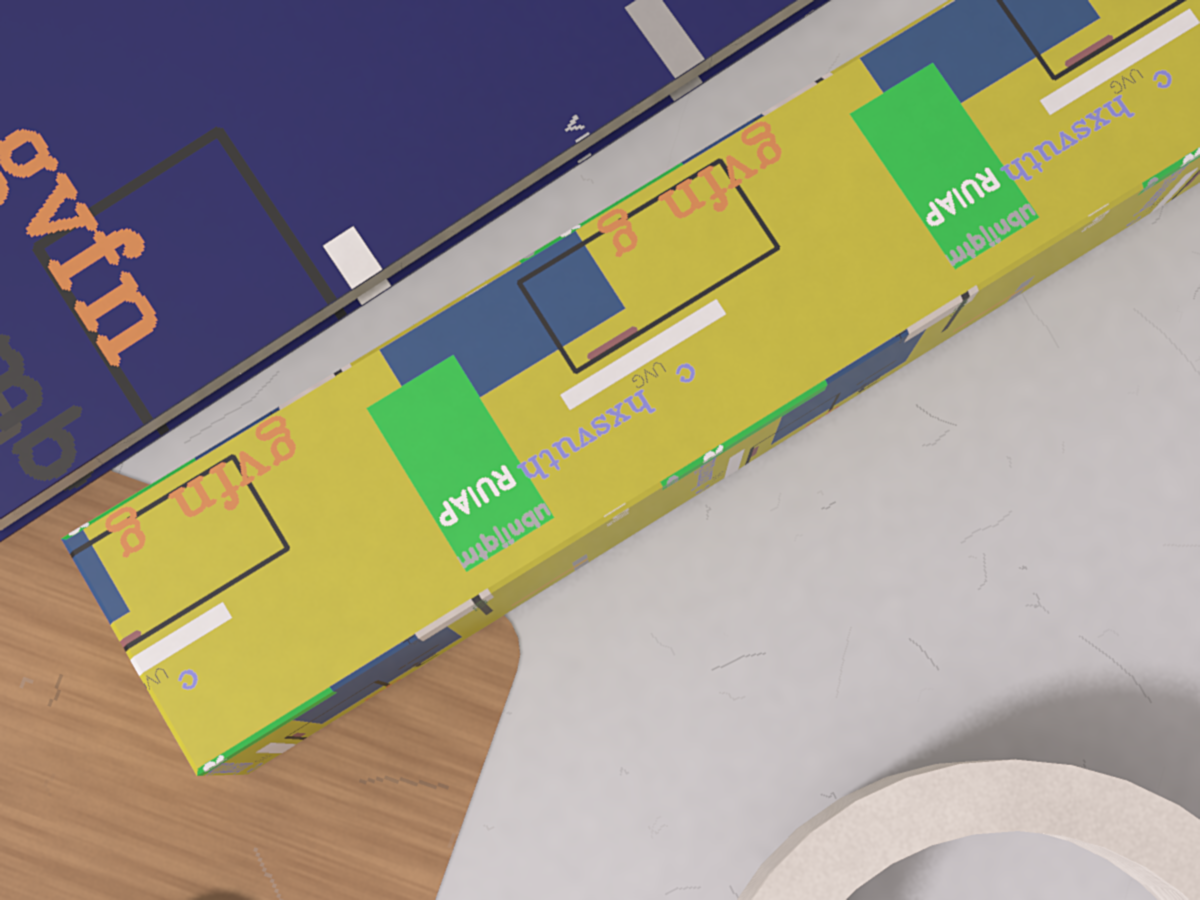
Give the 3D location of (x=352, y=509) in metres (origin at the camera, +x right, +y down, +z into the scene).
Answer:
(-0.037, 0.009, 0.278)

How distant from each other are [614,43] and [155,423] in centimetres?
10.1

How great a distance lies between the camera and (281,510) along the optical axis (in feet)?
0.911

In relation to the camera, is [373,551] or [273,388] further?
[273,388]

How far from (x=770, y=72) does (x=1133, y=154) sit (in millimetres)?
70

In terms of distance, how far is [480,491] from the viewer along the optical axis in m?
0.278

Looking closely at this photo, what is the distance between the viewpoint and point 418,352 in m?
0.281

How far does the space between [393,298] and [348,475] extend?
0.172 feet

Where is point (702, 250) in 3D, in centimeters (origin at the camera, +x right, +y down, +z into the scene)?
(1.6, -3.0, 28.3)

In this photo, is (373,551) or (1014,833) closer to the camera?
(373,551)

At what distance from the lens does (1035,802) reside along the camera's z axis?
0.281 metres

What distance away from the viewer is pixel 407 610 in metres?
0.275

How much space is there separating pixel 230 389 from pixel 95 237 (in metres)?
0.034

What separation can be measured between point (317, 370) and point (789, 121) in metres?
0.092

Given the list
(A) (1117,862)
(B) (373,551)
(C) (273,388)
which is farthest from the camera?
(C) (273,388)

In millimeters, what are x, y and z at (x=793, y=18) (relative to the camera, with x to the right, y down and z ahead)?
(34, -76, 327)

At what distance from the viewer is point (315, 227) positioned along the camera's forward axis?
0.311 m

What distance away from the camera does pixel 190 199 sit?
1.025ft

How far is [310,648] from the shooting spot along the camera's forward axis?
0.274m

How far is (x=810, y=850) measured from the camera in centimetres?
28.1

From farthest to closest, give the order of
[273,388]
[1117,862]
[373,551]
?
1. [273,388]
2. [1117,862]
3. [373,551]

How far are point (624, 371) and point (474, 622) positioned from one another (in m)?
0.049
